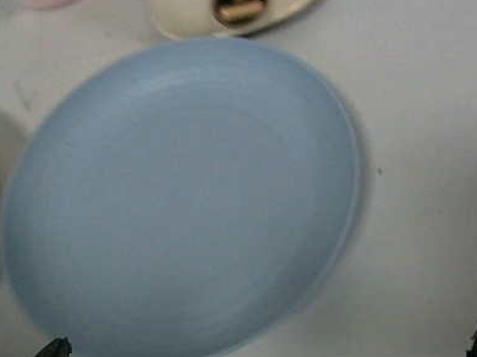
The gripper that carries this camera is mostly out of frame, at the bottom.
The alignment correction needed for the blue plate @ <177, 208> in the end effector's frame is 0.028 metres left and 0.070 metres down.
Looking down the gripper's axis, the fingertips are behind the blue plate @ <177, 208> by 0.196 metres.
